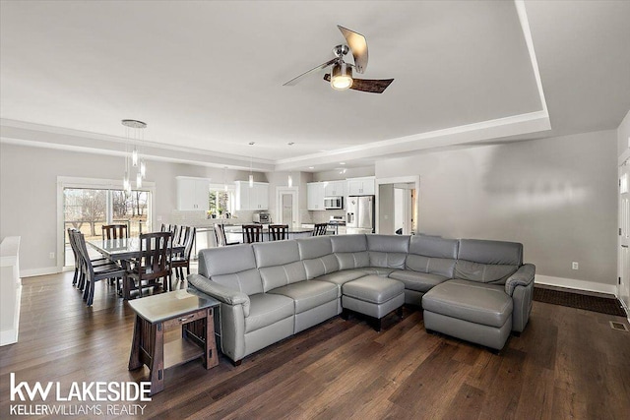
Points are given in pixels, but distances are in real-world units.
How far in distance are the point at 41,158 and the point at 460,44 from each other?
7438mm

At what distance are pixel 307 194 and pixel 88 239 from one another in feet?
19.5

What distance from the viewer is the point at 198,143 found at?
6426 millimetres

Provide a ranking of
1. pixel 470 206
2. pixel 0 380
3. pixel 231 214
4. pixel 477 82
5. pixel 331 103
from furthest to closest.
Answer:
pixel 231 214 > pixel 470 206 > pixel 331 103 > pixel 477 82 > pixel 0 380

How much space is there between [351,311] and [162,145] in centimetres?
550

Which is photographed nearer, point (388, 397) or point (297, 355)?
point (388, 397)

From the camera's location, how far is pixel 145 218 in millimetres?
7199

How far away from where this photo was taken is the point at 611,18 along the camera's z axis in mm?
1826

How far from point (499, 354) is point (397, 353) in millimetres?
954

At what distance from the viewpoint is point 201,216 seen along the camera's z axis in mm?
8242

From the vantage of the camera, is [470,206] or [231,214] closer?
[470,206]

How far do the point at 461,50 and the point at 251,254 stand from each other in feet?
9.73

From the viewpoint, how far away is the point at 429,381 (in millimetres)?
2326

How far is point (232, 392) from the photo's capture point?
2178 mm

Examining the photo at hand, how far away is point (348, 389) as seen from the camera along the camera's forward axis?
2230 mm

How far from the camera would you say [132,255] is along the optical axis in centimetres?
417

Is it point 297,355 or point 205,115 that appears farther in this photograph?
point 205,115

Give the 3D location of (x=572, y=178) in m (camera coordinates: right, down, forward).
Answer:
(4.21, -0.52, 4.77)

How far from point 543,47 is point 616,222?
12.9 feet

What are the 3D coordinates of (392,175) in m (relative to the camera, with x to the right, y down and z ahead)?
(1.86, -0.83, 7.00)

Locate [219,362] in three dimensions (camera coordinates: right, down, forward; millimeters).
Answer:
(-853, 1356, 2590)

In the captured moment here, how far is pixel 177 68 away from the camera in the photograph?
117 inches

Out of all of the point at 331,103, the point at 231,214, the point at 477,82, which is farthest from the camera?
the point at 231,214
